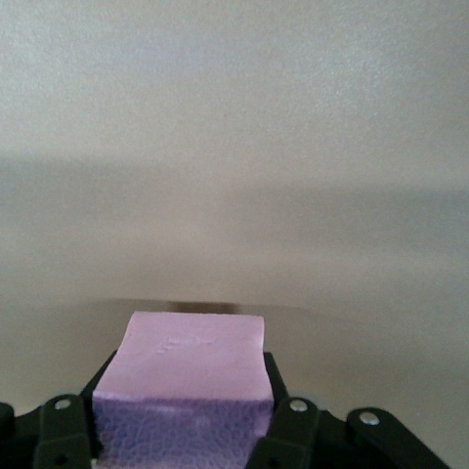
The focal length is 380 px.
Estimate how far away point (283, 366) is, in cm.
20.7
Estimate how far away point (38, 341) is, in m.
0.203
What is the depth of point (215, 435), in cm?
11.9
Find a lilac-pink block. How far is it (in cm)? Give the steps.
Location: (184, 401)
Endpoints: (94, 390), (271, 390)
Apparent size = 271 - 94 = 177 px
Actual size ~ 5.7 cm
Distance from the camera = focal length * actual size / apparent size = 380 * 5.7 / 177 = 12.2 cm
